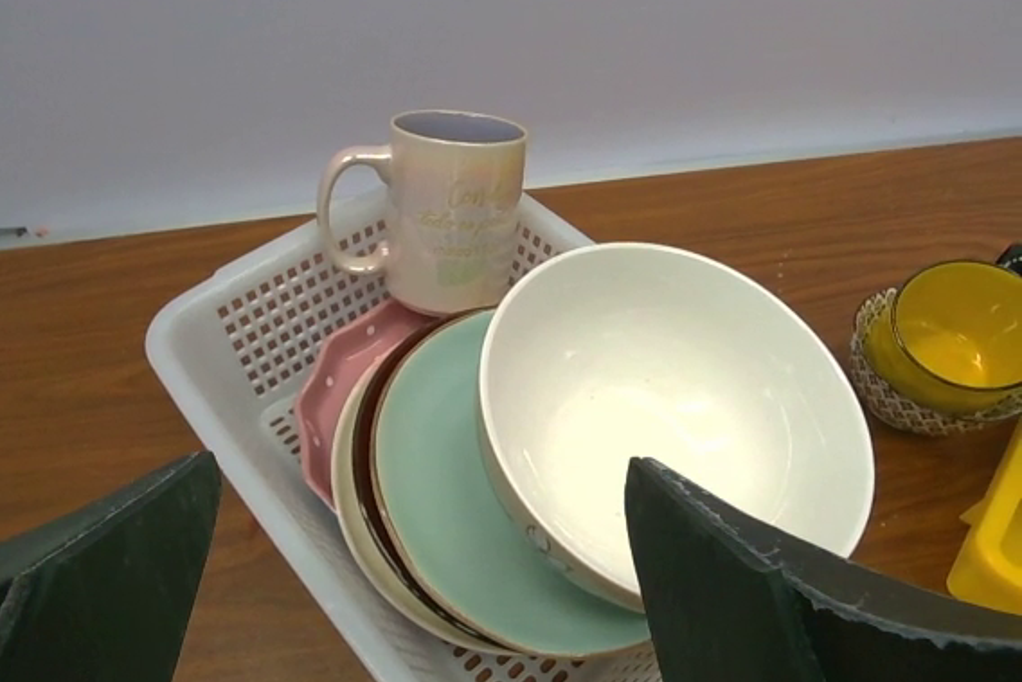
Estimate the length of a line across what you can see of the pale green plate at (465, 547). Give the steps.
True size: about 16.7 cm
Opposite edges: (409, 357), (557, 655)
Apparent size = sqrt((557 - 409)^2 + (655 - 357)^2) = 333 px
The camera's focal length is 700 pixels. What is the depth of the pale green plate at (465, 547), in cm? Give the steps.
Depth = focal length * true size / apparent size = 700 * 16.7 / 333 = 35.1 cm
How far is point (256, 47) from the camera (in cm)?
54.1
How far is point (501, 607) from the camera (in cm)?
32.7
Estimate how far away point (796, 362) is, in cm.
35.4
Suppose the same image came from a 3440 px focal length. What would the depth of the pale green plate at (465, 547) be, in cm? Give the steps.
Depth = focal length * true size / apparent size = 3440 * 16.7 / 333 = 172.5 cm
